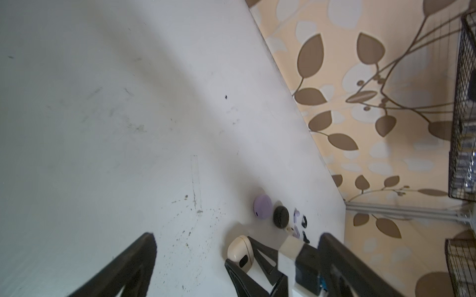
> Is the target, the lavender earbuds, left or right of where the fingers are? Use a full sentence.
For alignment with the lavender earbuds, the direction of travel is right.
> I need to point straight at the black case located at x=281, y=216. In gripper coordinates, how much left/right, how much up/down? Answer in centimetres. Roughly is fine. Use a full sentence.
The alignment correction needed for the black case located at x=281, y=216 in the gripper's frame is 10 cm to the right and 22 cm down.
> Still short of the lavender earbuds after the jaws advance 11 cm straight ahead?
Yes
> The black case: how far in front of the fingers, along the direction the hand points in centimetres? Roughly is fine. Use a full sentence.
The forward offset of the black case from the gripper's fingertips along the gripper's pointing direction is 22 cm.
